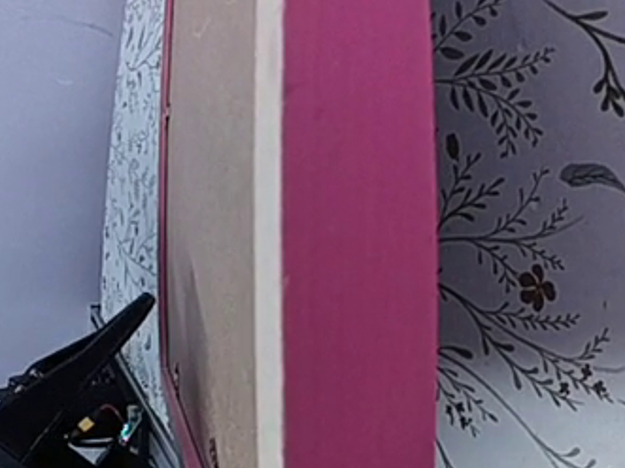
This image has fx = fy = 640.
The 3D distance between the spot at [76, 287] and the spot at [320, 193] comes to 82 centimetres.
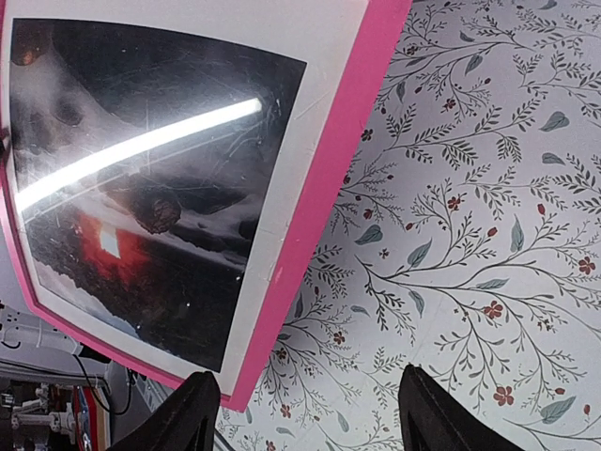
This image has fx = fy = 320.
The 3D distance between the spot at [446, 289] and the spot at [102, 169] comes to 30 centimetres.
